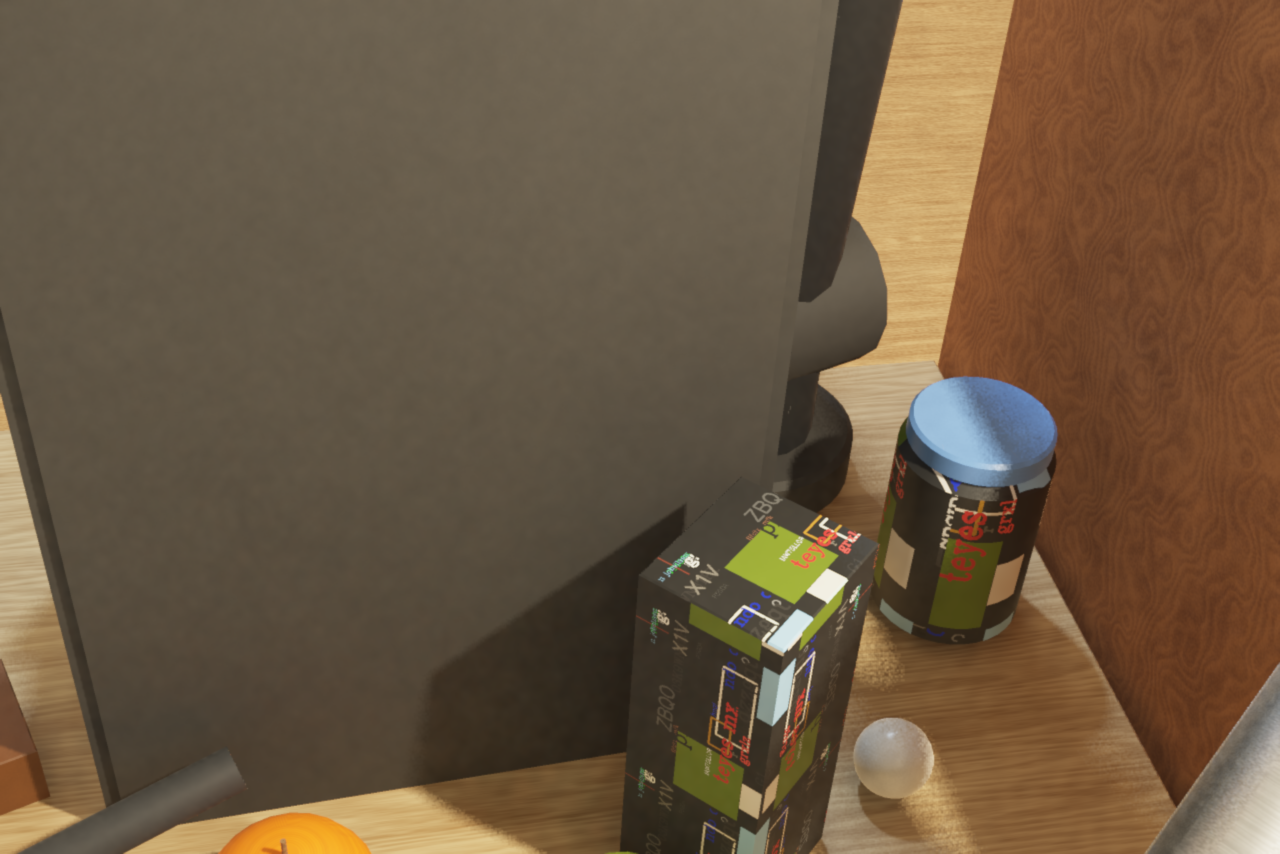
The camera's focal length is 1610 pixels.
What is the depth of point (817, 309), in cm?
89.6
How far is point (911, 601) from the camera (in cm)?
88.4
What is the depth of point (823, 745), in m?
0.725
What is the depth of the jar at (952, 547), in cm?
88.9
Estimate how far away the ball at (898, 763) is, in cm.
77.5
